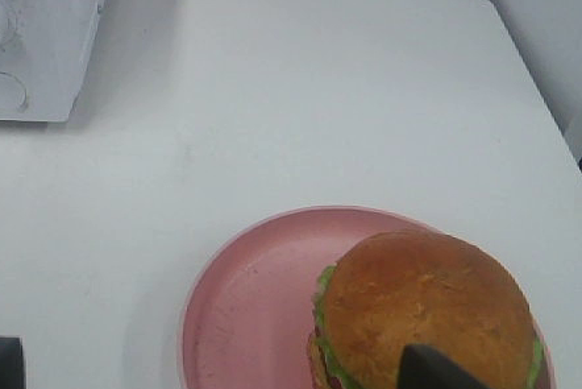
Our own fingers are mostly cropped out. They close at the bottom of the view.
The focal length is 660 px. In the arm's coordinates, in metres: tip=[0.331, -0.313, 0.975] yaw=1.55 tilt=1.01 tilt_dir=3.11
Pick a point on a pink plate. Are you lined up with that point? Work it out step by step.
Pink plate: at (244, 358)
Going straight down, the gripper lands: below the picture
Error right in the picture ≈ 0.028 m
Error up in the picture ≈ 0.120 m
Picture right, in the arm's axes = (cos(yaw), sin(yaw)) = (cos(1.55), sin(1.55)) = (0.021, 1.000)
Picture up, in the arm's axes = (-sin(yaw), cos(yaw)) = (-1.000, 0.021)
Move = error right * picture right + error up * picture up = 0.028 * (0.021, 1.000) + 0.120 * (-1.000, 0.021) = (-0.119, 0.031) m
New position = tip + move = (0.331, -0.313) + (-0.119, 0.031) = (0.212, -0.282) m
Length of the move = sqrt((-0.119)^2 + 0.031^2) = 0.123 m
Lined up (within 0.02 m)? 0.123 >= 0.02, so no
